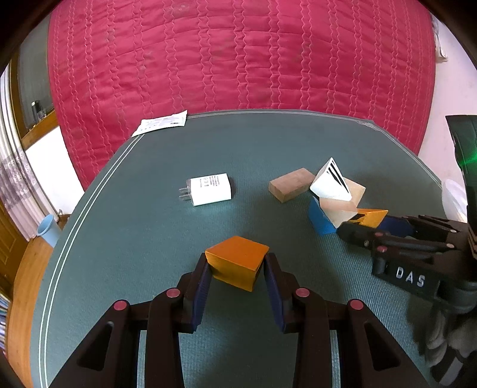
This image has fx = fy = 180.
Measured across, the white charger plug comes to 1.2 inches.
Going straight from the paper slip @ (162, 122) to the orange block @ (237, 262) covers 18.5 inches.
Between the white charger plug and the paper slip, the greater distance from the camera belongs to the paper slip.
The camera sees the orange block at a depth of 3.8 inches.
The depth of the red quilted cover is 15.7 inches.
